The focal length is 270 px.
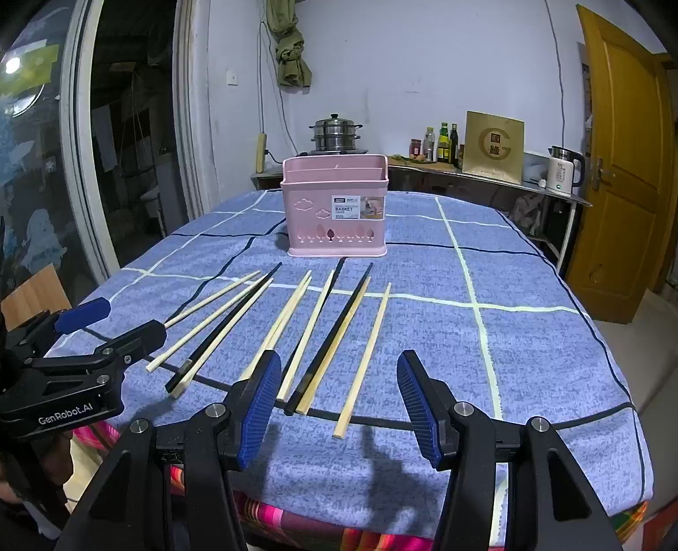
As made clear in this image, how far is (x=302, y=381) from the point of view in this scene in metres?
0.200

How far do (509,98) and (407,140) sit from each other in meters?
0.751

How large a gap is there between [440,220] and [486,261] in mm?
193

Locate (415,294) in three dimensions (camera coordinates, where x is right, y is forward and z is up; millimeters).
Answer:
(86, 297, -21)

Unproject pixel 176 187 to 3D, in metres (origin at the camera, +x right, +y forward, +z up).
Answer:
(-1.136, 1.588, 0.633)

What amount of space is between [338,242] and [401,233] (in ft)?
0.438

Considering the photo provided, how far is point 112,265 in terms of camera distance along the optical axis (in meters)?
0.813

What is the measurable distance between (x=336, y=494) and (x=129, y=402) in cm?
19.3

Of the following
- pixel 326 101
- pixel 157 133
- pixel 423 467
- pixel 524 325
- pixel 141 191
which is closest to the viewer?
pixel 423 467

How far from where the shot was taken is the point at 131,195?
2.580 meters

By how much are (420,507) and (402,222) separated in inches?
18.83

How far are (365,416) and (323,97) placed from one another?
1891mm

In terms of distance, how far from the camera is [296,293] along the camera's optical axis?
305mm

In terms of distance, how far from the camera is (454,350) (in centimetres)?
22.0

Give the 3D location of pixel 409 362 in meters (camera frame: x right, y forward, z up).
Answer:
(0.028, 0.101, -0.034)

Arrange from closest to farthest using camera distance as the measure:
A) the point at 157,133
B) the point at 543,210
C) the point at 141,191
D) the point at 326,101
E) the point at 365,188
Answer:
1. the point at 365,188
2. the point at 543,210
3. the point at 326,101
4. the point at 157,133
5. the point at 141,191

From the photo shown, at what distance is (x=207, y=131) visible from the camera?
1090 millimetres

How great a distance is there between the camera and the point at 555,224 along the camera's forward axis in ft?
3.856

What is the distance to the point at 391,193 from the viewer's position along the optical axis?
673 millimetres

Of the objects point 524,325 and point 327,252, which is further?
point 327,252

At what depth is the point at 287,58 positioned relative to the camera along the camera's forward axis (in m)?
1.333

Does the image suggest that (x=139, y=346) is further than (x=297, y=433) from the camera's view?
No

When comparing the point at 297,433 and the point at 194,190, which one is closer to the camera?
the point at 297,433
